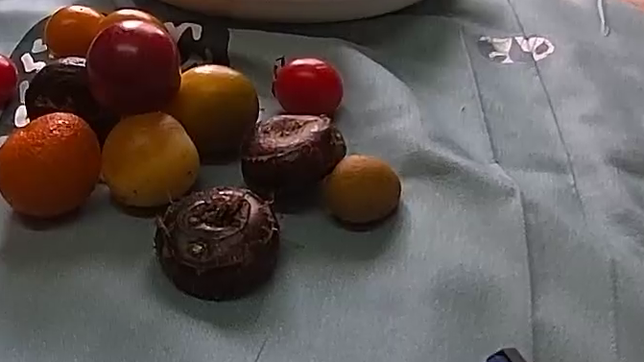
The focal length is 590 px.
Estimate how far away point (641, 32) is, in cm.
31.9
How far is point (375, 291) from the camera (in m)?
0.19
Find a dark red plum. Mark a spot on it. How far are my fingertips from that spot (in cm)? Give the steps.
Where the fingertips would meet: pixel (240, 351), depth ≈ 12.9 cm
Dark red plum: pixel (133, 64), depth ≈ 22.1 cm
Forward = object depth - fingertip depth = 22.1 - 12.9 = 9.2 cm
Right of the fingertips ≈ -4.0 cm
Down from the fingertips ≈ -8.4 cm
Total distance = √(forward² + right² + down²) = √(9.2² + (-4.0)² + (-8.4)²) = 13.1 cm
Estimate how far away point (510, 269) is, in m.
0.18
